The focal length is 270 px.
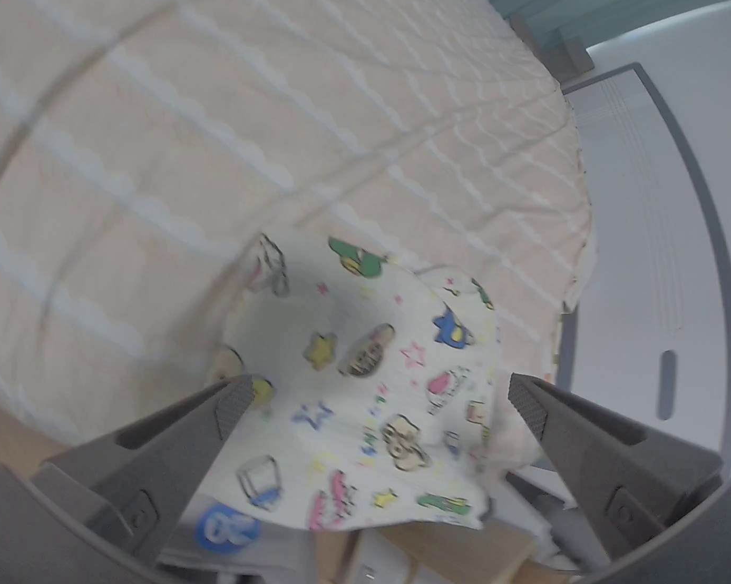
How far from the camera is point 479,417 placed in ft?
0.959

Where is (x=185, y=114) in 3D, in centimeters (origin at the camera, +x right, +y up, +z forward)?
(-13.4, 12.3, 15.0)

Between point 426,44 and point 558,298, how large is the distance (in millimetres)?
520

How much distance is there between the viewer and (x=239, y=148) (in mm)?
178

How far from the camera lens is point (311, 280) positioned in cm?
18.0

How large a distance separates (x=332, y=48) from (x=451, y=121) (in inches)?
7.79

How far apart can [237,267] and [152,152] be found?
10.0 centimetres

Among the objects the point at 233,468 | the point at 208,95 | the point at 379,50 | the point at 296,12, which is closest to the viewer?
the point at 233,468

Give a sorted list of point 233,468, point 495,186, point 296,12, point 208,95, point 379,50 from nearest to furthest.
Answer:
1. point 233,468
2. point 208,95
3. point 296,12
4. point 379,50
5. point 495,186

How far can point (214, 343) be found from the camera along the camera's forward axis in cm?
17.1

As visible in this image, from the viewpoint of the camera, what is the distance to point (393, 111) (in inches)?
10.65

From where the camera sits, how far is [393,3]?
28.4 centimetres

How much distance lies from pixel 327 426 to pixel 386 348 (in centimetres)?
7.4

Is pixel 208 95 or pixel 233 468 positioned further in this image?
pixel 208 95

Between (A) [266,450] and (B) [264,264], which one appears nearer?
(A) [266,450]

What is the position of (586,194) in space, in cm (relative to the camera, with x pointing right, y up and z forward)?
(48.5, 19.7, 46.0)

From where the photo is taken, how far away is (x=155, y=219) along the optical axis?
14.7 cm

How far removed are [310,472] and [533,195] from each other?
49.7 cm

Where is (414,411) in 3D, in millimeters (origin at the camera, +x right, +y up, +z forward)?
(41, -103, 227)

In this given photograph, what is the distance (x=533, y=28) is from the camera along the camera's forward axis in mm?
856

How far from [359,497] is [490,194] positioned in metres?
0.410

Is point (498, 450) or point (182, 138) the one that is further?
point (498, 450)

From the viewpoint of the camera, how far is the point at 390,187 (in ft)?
0.864
